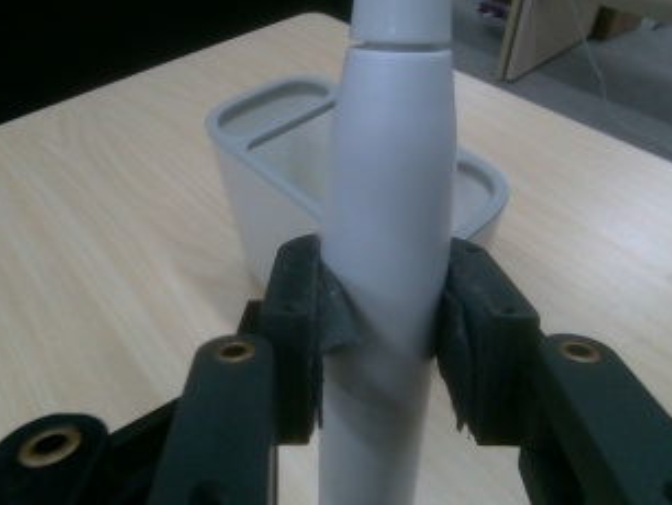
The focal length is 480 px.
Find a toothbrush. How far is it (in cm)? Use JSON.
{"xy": [392, 198], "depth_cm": 8.0}
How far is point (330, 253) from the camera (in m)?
0.090
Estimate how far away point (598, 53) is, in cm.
200.7
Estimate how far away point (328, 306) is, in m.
0.086
